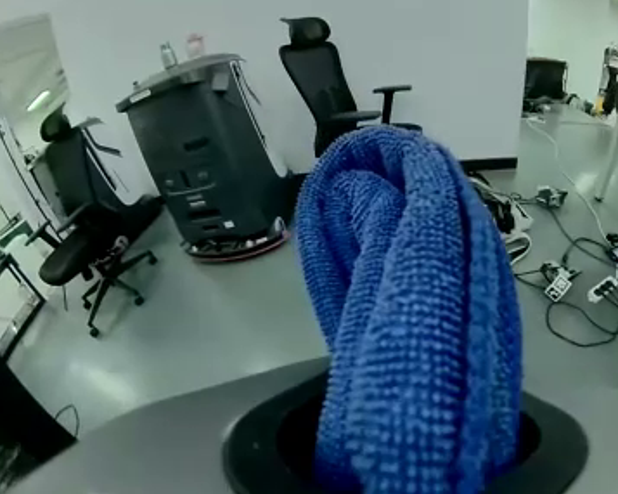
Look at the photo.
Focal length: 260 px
[request] Please compute the straight-line distance between the surface at 367,26 and the surface at 232,273. Roughly is fine.
[reply] 160 centimeters
[request] What's the depth of the dark cabinet @ 196,165 in this frame? Roughly is fine.
[reply] 129 centimeters
[request] How far away from the viewer does the surface at 315,344 sit? Roughly is fine.
[reply] 104 centimeters
[request] Find the distance between the surface at 367,26 and the camera. Roughly is fine.
[reply] 120 centimeters
